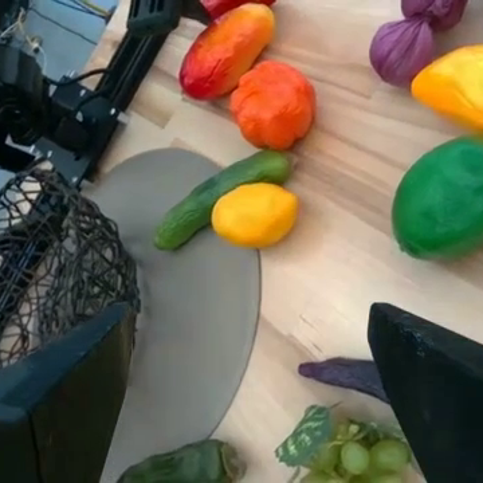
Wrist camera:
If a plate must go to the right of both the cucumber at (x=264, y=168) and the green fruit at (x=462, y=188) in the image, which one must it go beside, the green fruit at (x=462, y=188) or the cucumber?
the green fruit
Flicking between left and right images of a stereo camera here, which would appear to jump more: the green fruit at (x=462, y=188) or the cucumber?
the green fruit
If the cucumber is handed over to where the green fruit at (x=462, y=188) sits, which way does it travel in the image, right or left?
right
